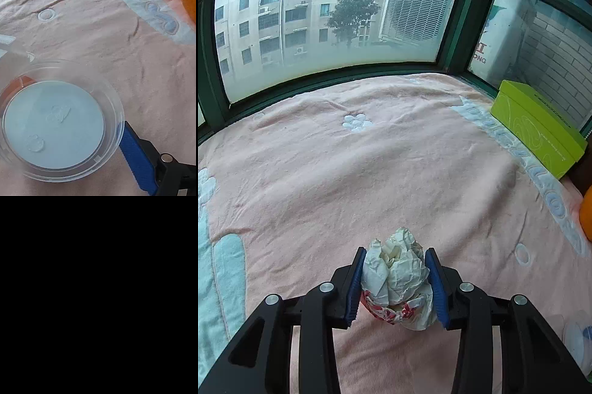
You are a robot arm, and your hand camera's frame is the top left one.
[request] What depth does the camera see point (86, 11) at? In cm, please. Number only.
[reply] 19.7
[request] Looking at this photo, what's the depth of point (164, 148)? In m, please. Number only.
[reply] 0.126
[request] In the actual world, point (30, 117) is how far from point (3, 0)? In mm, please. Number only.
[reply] 245
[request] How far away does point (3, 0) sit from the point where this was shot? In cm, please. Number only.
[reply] 22.5
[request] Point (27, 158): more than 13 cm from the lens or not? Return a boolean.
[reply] false
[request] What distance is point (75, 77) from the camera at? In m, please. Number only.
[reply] 0.140
